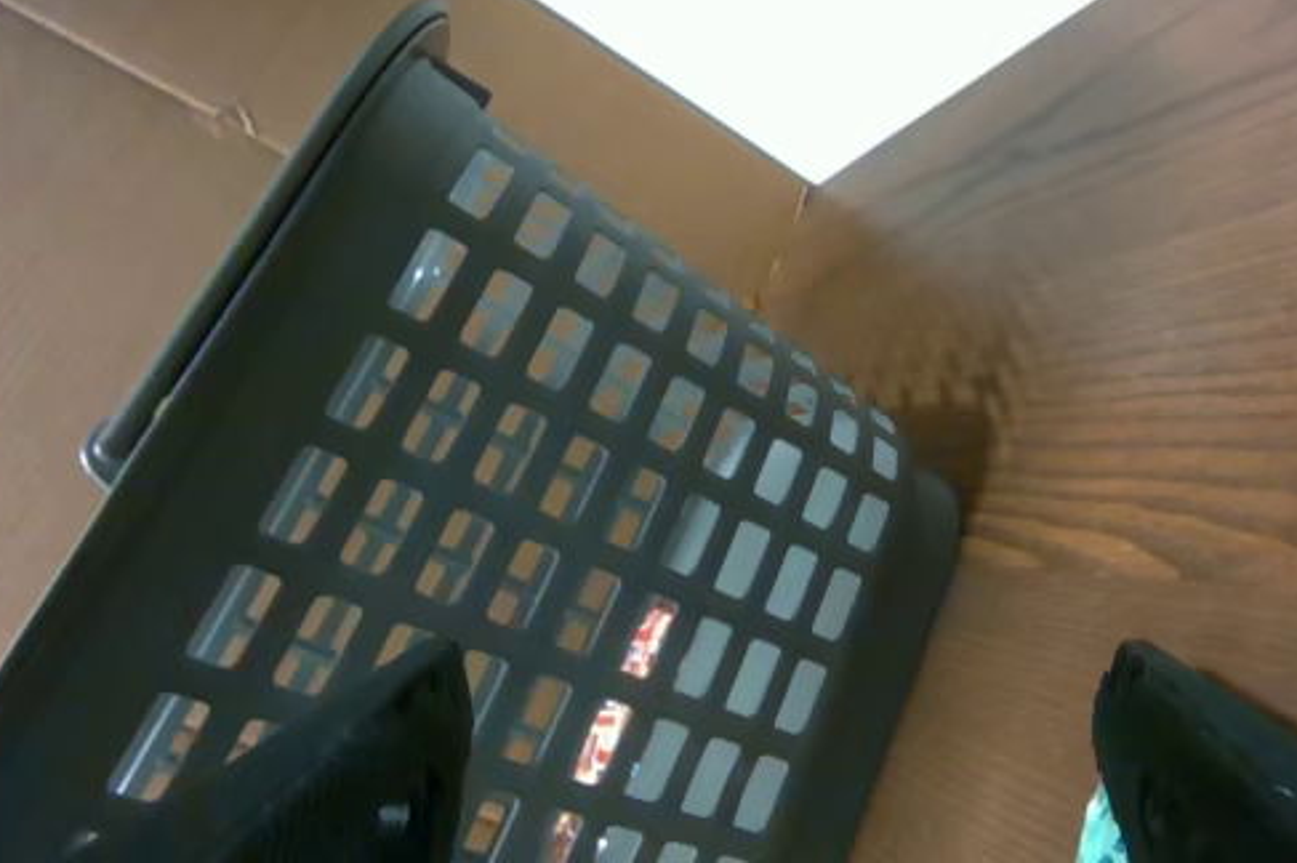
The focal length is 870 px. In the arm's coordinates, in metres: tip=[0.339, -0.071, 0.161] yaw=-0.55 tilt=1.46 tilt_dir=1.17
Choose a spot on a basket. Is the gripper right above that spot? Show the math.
Basket: at (470, 435)
Spot straight below the gripper: below the picture
Gap right in the picture ≈ -0.122 m
Gap up in the picture ≈ 0.142 m
Picture right, in the arm's axes = (cos(yaw), sin(yaw)) = (cos(-0.55), sin(-0.55)) = (0.853, -0.523)
Picture up, in the arm's axes = (-sin(yaw), cos(yaw)) = (0.523, 0.853)
Move = gap right · picture right + gap up · picture up = -0.122 · (0.853, -0.523) + 0.142 · (0.523, 0.853) = (-0.030, 0.185) m
Target = tip + move = (0.339, -0.071) + (-0.030, 0.185) = (0.309, 0.114) m
Length of the move = √((-0.030)² + 0.185²) = 0.187 m
Lined up (within 0.02 m)? 0.187 ≥ 0.02, so no
